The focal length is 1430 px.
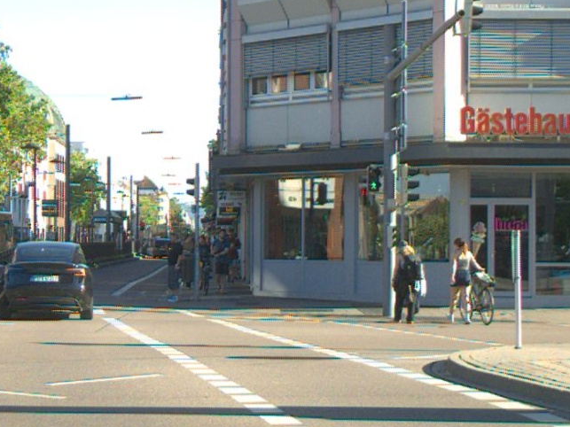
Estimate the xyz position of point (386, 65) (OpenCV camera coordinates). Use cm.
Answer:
(221, -313, 3251)

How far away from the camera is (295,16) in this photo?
125 feet

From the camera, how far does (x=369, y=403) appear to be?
12.7m

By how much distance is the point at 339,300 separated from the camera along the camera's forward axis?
37.9 meters

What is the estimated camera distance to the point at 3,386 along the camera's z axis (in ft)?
46.3

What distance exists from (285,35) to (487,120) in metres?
6.49

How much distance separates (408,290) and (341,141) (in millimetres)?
8475

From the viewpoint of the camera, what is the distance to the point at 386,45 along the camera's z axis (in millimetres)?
32507

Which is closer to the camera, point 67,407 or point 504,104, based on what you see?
point 67,407

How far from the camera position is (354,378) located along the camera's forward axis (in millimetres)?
15204

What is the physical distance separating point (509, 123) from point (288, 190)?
1305 cm

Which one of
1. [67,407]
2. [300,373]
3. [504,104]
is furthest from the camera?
[504,104]

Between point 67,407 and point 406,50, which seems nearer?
point 67,407

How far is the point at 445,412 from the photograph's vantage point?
39.4 ft

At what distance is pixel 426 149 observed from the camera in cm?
3462

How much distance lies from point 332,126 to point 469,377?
23.1 m

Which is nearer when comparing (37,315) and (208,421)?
(208,421)

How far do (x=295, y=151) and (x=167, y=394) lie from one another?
25.0 metres

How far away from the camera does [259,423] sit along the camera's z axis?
11284mm

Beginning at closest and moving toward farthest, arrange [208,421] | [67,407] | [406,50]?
[208,421]
[67,407]
[406,50]

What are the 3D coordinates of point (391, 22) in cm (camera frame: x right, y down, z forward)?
(257, -448, 3596)

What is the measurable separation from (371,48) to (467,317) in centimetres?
865

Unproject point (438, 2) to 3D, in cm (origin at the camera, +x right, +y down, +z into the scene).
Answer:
(362, -480, 3501)
